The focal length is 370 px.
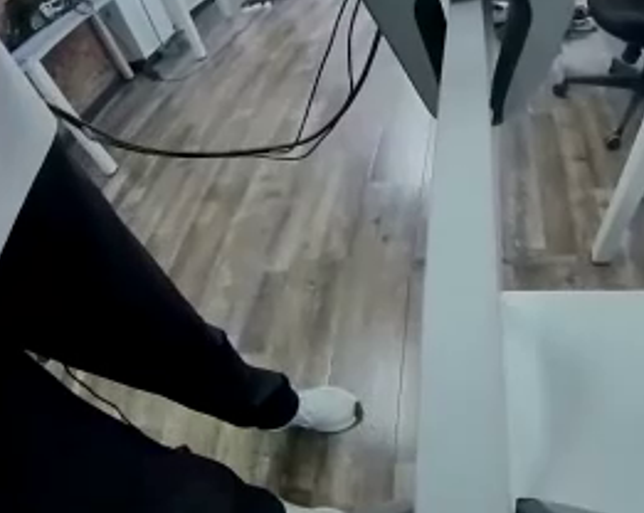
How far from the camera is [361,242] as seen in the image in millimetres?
1229

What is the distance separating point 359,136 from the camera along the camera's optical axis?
1581mm

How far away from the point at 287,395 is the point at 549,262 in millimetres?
809

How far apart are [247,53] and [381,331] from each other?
7.519ft

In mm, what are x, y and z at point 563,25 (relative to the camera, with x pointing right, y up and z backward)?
(108, 125, -152)

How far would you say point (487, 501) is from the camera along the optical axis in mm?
68

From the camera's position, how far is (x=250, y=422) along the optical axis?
787 millimetres

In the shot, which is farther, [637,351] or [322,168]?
[322,168]

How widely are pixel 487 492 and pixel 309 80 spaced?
2.201 metres

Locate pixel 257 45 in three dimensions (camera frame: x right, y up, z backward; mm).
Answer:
(-508, 1416, -2604)

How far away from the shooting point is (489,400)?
81 mm

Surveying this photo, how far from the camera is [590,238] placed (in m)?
0.954

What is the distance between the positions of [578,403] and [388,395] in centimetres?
59.7

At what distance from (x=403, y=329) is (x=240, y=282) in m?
0.579

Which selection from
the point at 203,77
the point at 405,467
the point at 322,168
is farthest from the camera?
the point at 203,77

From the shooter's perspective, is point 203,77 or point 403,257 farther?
point 203,77

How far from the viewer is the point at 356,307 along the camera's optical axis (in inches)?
42.92

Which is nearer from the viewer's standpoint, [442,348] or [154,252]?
[442,348]

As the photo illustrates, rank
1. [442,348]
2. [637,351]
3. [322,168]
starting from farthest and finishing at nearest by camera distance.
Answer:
[322,168]
[637,351]
[442,348]

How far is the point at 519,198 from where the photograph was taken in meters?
1.135

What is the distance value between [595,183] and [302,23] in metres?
2.402

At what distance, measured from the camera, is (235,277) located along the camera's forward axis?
132.0cm

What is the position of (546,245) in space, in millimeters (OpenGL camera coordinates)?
(663, 55, -995)
